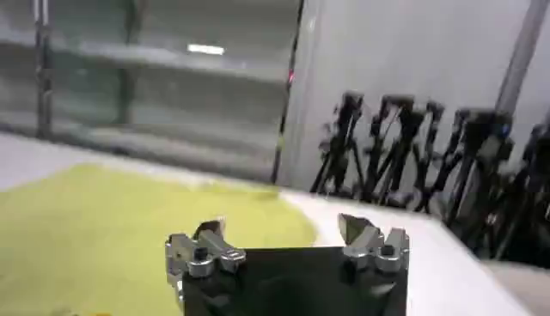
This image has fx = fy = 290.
### Judging from the image, how far is the spot at (x=85, y=71) from the spot at (x=204, y=110)? (Unit: feet)
1.8 ft

### The spot at (x=204, y=110) is further than the spot at (x=447, y=244) by how much? (Unit: feet)
2.9 ft

### Any idea how far the spot at (x=85, y=76) is from the spot at (x=405, y=14)? (Unit: feet)
4.7 ft

